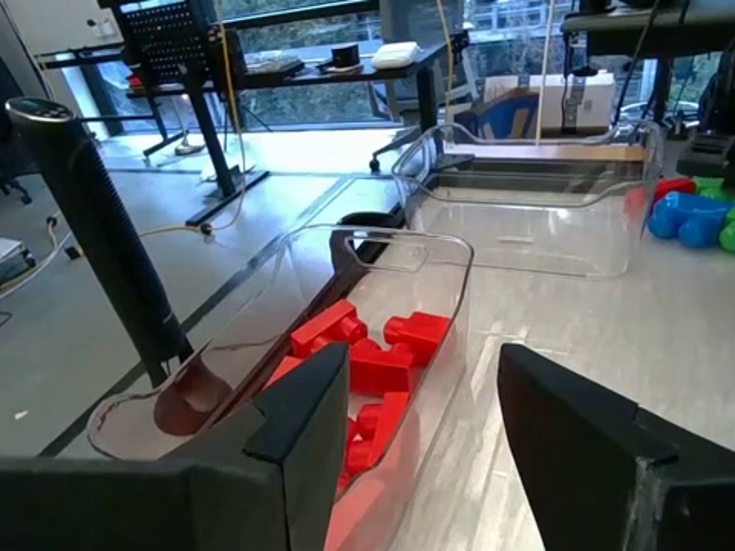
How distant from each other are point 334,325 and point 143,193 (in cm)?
337.0

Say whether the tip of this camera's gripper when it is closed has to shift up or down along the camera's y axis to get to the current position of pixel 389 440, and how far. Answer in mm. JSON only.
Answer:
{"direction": "down", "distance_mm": 79}

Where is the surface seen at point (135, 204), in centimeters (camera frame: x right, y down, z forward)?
(-152.8, -46.8, 324.7)

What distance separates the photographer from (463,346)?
42.4 centimetres

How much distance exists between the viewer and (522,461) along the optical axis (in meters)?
0.087

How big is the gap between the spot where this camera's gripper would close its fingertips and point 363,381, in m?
0.288

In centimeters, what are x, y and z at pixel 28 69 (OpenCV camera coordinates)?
(-242.3, -147.0, 350.2)

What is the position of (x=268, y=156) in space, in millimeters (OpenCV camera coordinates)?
(-703, -843, 3529)

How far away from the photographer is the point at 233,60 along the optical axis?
6.742ft

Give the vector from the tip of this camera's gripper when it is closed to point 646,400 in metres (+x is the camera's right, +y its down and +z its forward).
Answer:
(0.196, 0.072, 0.253)

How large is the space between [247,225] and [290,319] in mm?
2332

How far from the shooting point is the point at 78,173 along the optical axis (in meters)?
1.123

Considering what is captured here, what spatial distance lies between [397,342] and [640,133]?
485 millimetres

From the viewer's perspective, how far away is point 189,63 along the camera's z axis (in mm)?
2054

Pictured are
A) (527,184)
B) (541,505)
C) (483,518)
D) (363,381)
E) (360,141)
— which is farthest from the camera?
(360,141)

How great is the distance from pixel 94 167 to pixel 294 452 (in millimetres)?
1292

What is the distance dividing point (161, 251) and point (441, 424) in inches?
99.93

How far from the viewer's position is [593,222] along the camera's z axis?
53.5 centimetres

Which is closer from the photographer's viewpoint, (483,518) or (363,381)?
(483,518)

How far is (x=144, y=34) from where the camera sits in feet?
6.689

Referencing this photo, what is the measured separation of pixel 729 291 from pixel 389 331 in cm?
30.9

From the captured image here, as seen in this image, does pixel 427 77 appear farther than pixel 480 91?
No

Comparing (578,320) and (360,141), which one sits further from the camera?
(360,141)

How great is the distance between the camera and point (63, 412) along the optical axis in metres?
1.715

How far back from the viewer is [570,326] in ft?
1.443

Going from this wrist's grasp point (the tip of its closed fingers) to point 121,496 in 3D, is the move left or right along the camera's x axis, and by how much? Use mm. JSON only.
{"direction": "left", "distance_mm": 27}

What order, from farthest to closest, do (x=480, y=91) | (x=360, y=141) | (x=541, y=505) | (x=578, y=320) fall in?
1. (x=360, y=141)
2. (x=480, y=91)
3. (x=578, y=320)
4. (x=541, y=505)
